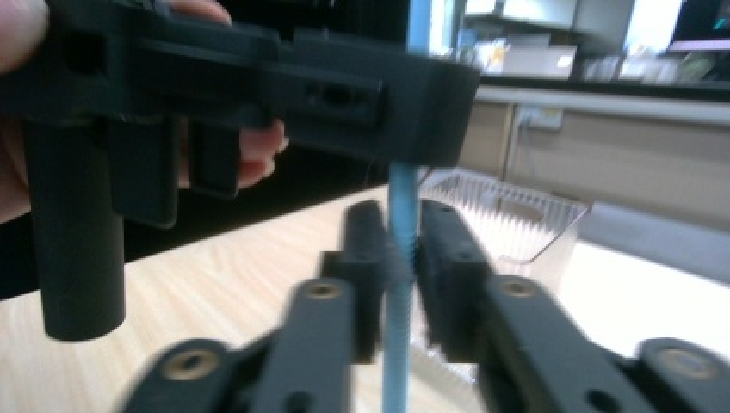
Camera-to-point <124, 339> range? In cm, please. Just the number.
Answer:
30
What distance is point <572, 183> from the camera at? In cm, please. Just the number.
Answer:
159
distance camera point <663, 76>
In cm, please. Just the number.
Answer:
142
What's the camera's distance to point <694, 176>? In cm, please. Just the number.
Answer:
130
Quick check: how far is point <310, 50> from point <124, 339>? In cm, please. Just the number.
Answer:
31
Tell me the distance between point <403, 338> and point <649, 171>. In cm, please. Just the number.
Answer:
168
